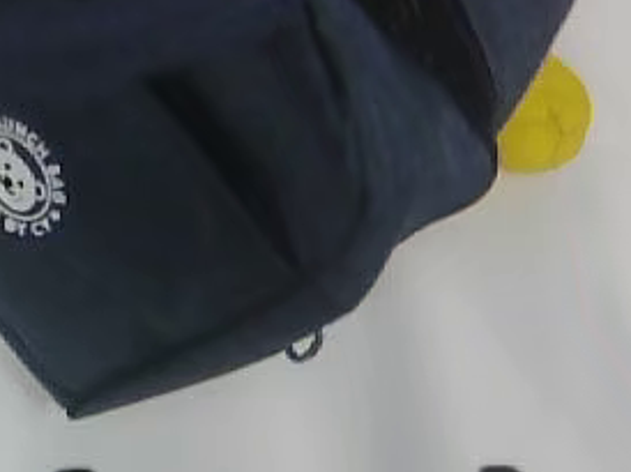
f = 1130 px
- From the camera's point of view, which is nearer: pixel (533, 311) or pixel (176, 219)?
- pixel (176, 219)
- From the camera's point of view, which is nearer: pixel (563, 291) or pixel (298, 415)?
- pixel (298, 415)
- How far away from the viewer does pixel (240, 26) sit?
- 23.8 cm
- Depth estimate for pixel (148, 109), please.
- 26.6 cm
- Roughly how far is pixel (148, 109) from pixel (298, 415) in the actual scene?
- 19.8 cm
